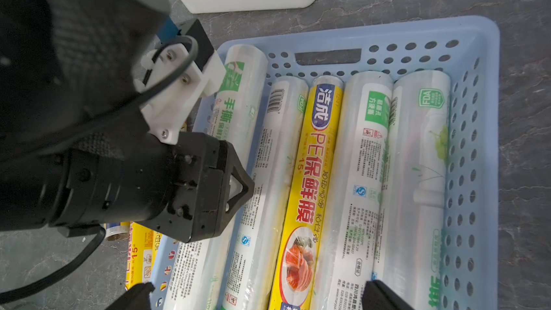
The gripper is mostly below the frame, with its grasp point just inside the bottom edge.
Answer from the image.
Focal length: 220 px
The remaining forward travel before the fingers are even with the light-blue basket at (481, 156) is 3.2 in.
Relative to where the gripper currently aims, the light-blue basket at (481, 156) lies 6.2 in to the right and 1.2 in up.
Counting only the direction the gripper points, the white-and-green roll at (238, 105) is ahead of the jaw tips by 6.9 in.
The alignment correction needed for the white-and-green roll at (238, 105) in the gripper's frame is 0.8 in to the left and 1.9 in up.
